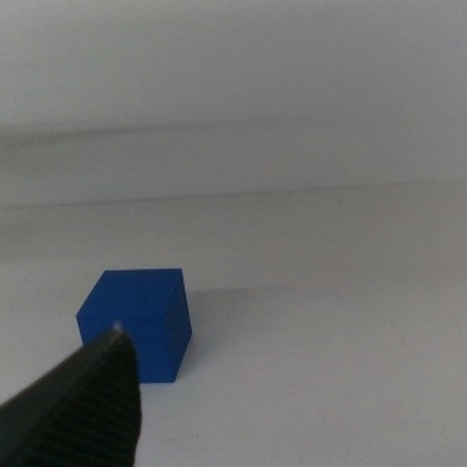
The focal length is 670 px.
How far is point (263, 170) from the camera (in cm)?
66.0
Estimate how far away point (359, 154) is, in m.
0.655
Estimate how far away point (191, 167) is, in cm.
65.8
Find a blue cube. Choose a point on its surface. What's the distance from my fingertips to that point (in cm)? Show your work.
Where the fingertips would meet: pixel (343, 377), depth ≈ 11.9 cm
Blue cube: pixel (136, 297), depth ≈ 40.1 cm
Forward = object depth - fingertip depth = 40.1 - 11.9 = 28.2 cm
Right of the fingertips ≈ -10.8 cm
Down from the fingertips ≈ 2.7 cm
Straight-line distance = √(forward² + right² + down²) = √(28.2² + (-10.8)² + 2.7²) = 30.3 cm
